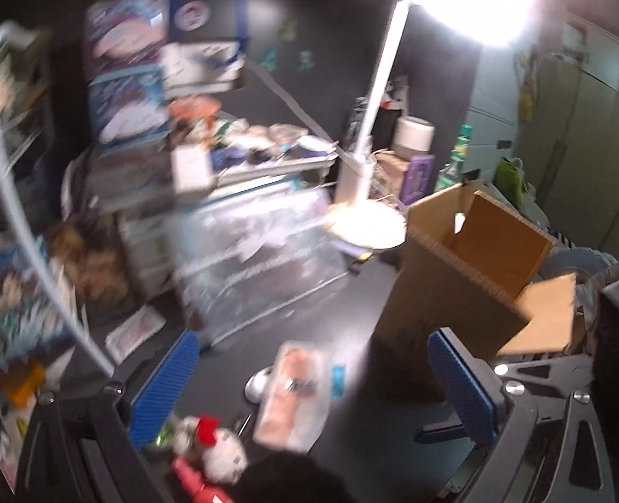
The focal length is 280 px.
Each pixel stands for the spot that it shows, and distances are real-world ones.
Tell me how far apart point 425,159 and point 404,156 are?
49mm

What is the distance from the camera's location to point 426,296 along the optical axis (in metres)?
0.249

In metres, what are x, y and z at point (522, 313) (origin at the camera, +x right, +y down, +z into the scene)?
(0.155, 0.046, 0.156)

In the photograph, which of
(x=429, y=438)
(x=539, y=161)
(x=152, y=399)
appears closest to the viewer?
(x=152, y=399)

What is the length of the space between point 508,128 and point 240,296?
176.7cm

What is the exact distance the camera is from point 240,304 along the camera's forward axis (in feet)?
1.041

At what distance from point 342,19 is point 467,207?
28.88 inches

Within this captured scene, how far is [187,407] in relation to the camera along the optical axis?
9.44 inches

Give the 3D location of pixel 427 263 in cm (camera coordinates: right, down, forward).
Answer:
(10.1, 1.0, 22.4)

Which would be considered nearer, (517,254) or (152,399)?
(152,399)

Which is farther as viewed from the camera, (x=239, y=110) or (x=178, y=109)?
(x=239, y=110)

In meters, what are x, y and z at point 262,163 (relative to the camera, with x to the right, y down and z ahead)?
(-0.062, -0.116, 0.350)

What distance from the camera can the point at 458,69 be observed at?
46.6 cm

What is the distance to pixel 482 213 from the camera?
1.048 ft

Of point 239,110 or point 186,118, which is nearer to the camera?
point 186,118

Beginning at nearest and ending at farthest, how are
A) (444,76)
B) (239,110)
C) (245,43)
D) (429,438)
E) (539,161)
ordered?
(429,438) < (245,43) < (239,110) < (444,76) < (539,161)

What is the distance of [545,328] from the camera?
18.8cm

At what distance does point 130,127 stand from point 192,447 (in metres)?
0.320

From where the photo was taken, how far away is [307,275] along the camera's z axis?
37.7 cm

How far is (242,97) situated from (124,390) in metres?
0.492

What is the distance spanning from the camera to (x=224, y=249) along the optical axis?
0.307 metres

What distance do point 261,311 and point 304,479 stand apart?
0.207 m

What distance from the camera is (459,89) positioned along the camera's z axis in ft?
1.605
